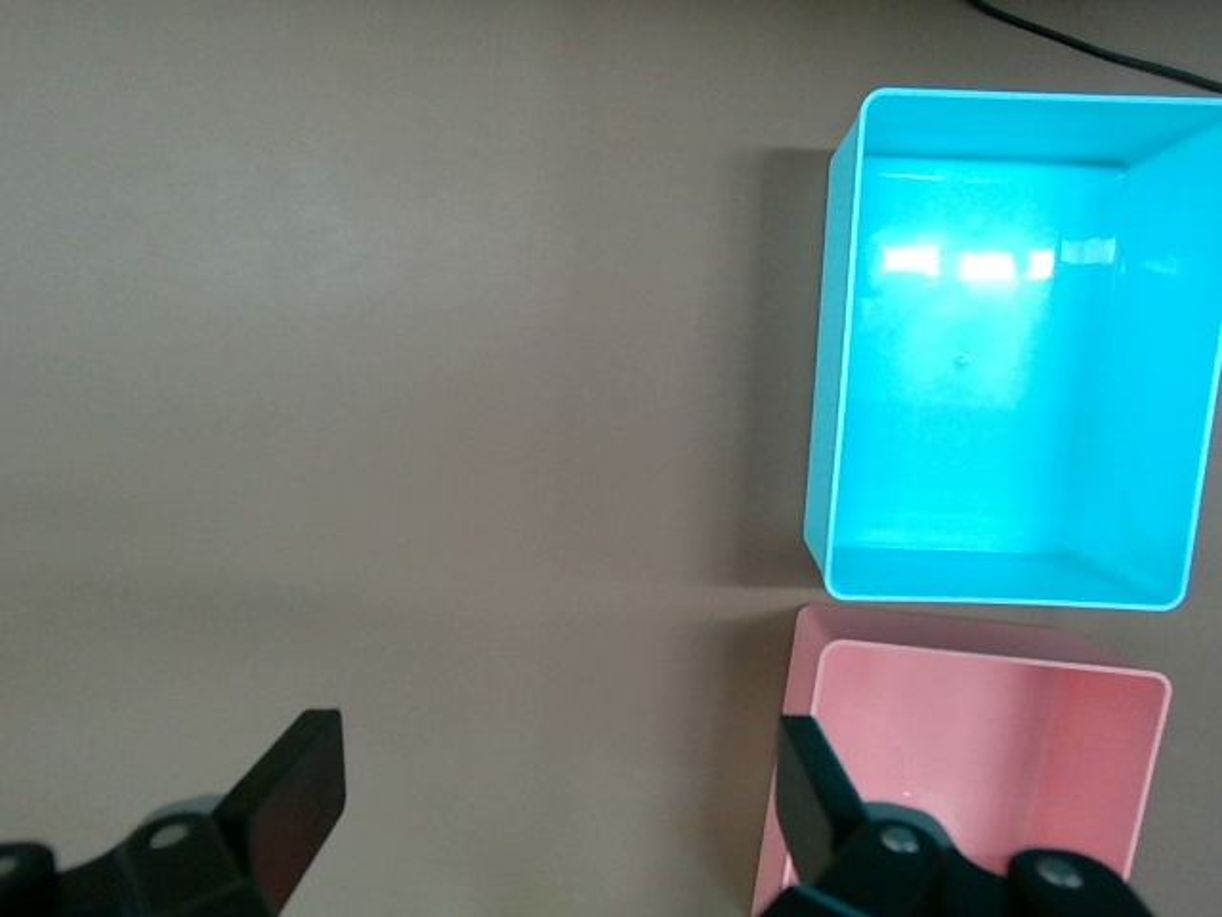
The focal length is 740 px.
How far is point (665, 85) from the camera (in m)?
0.532
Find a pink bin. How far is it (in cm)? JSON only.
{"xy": [1007, 730], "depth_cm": 59.5}
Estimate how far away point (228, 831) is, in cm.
11.3
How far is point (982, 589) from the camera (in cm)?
49.1
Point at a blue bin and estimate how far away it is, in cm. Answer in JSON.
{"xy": [1020, 316], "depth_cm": 55.4}
